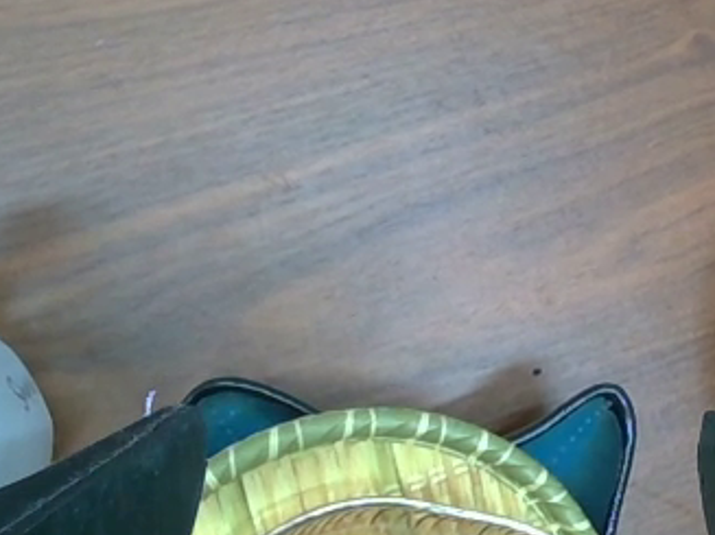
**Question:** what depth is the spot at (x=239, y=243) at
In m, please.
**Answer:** 0.31

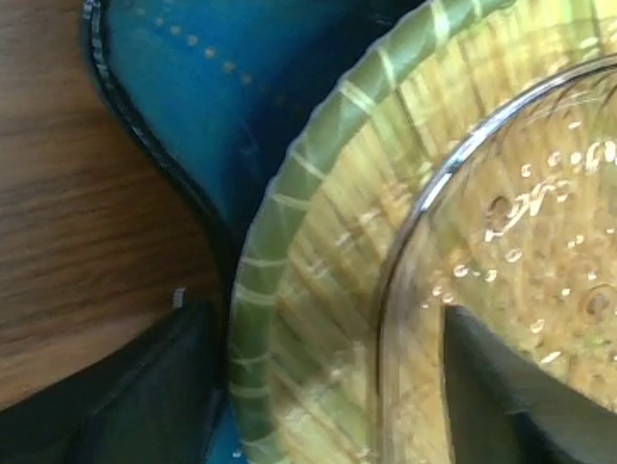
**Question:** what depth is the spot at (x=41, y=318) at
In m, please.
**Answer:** 0.17

